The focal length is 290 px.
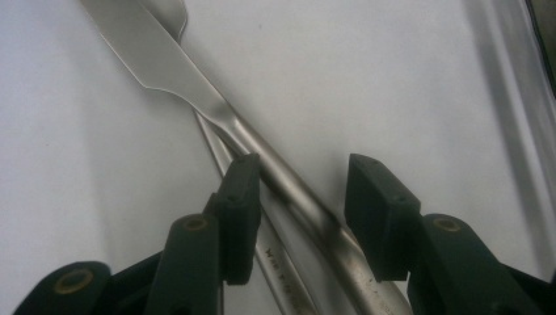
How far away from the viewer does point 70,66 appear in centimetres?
12.1

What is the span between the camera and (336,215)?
0.10 m

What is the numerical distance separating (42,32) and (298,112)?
0.12 meters

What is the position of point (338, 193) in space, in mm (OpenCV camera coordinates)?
(25, 14, 114)

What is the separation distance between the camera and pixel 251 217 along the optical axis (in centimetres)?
7.3

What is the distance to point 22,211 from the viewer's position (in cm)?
11.9

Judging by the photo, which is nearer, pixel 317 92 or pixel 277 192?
pixel 277 192

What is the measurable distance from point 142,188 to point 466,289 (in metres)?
0.11

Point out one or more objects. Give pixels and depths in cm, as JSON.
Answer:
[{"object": "plain silver table knife", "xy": [198, 85], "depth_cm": 10.8}]

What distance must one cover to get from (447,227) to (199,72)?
9.5cm

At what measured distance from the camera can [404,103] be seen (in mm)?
116

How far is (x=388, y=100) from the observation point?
0.383ft

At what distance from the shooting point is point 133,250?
11.6 centimetres

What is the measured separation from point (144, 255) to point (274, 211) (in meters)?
0.06

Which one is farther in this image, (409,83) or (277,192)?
(409,83)

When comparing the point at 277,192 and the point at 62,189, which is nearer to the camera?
the point at 277,192

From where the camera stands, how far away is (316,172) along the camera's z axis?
0.12 m

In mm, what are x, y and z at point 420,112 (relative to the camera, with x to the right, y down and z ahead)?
(58, -19, 116)
